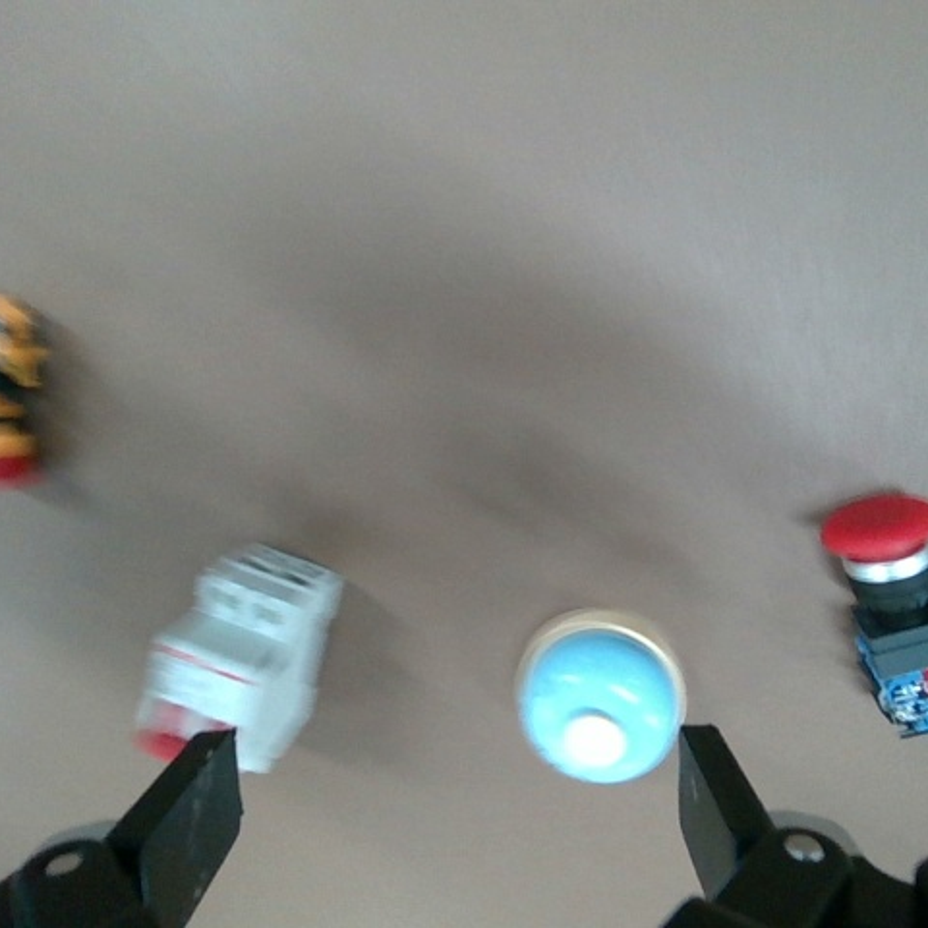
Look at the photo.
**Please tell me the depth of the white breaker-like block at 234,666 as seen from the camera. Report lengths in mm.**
263 millimetres

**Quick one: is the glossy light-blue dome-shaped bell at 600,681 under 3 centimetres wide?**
no

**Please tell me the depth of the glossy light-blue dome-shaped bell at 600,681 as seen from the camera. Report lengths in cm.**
27.0 centimetres

